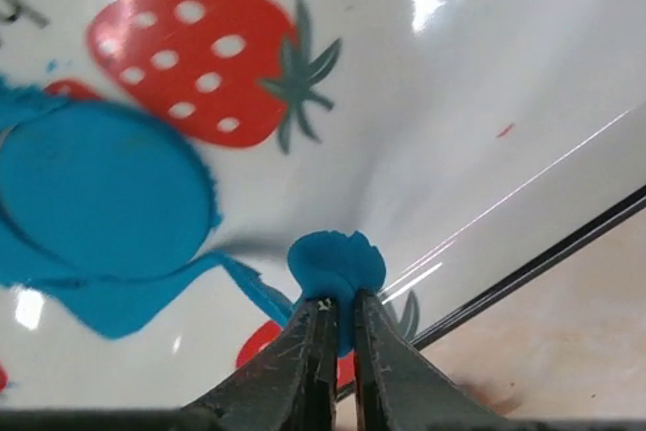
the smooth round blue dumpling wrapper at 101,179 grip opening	63mm
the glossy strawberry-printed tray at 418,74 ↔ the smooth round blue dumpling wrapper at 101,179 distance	97mm
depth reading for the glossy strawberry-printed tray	155mm
